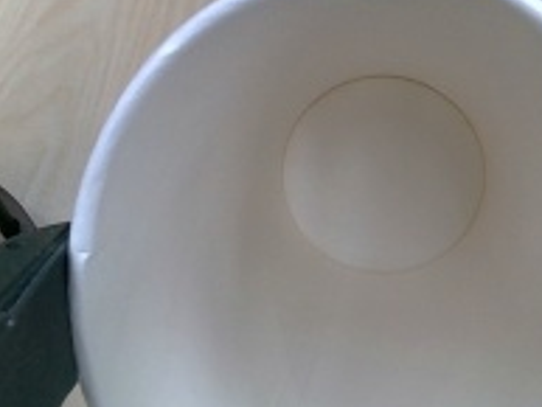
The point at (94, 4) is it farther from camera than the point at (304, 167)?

yes

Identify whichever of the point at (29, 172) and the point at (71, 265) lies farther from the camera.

the point at (29, 172)

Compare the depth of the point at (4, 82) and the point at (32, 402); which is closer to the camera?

the point at (32, 402)

